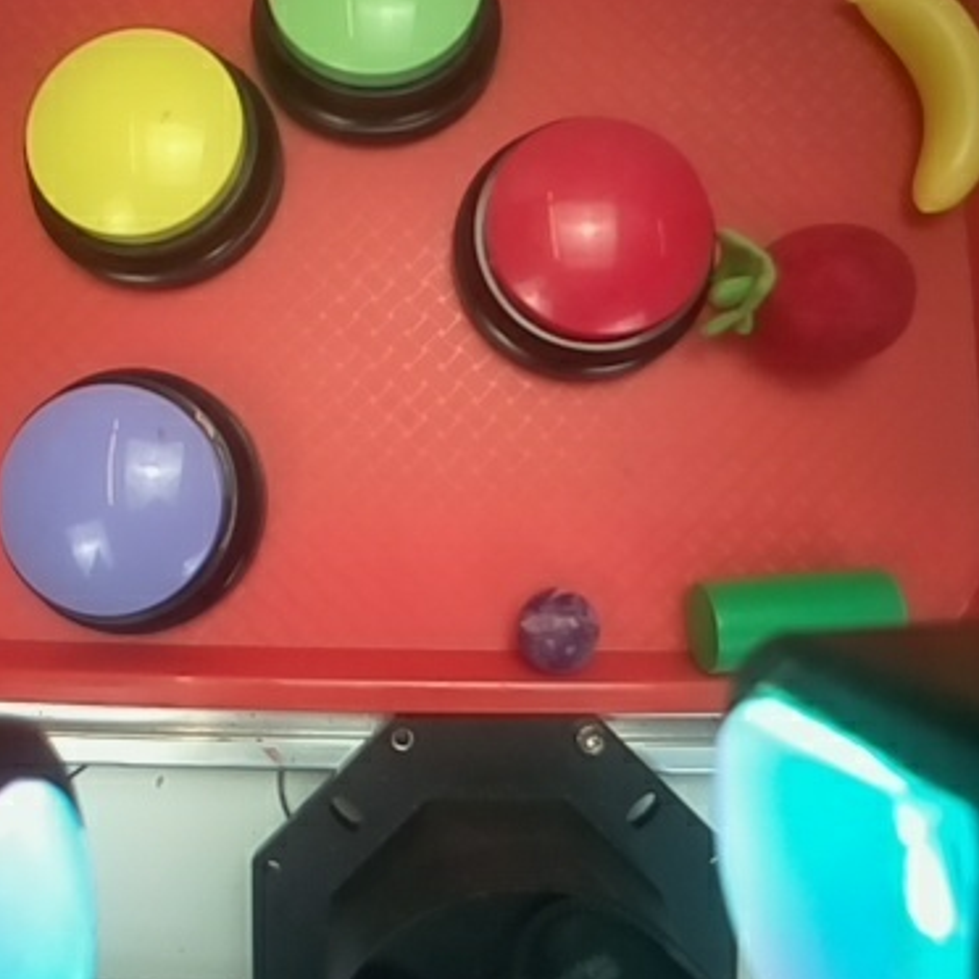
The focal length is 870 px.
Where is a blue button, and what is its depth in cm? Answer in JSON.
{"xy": [117, 498], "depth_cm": 25.8}
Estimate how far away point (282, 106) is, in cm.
29.9
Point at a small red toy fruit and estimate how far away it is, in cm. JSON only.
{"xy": [827, 298], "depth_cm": 26.0}
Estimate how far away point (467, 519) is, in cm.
29.2
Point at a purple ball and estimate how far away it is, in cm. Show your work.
Pixel: (559, 630)
Edges: (557, 588), (557, 675)
Apparent span = 675 − 588 = 87 px
Real span ≈ 2.7 cm
Distance from the camera = focal length × real span ÷ apparent span = 870 × 2.7 ÷ 87 = 27.0 cm
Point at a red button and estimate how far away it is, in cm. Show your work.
Pixel: (593, 232)
Edges: (477, 232), (714, 232)
Apparent span = 714 − 477 = 237 px
Real span ≈ 7.3 cm
Distance from the camera = focal length × real span ÷ apparent span = 870 × 7.3 ÷ 237 = 26.8 cm
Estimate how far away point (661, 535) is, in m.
0.292
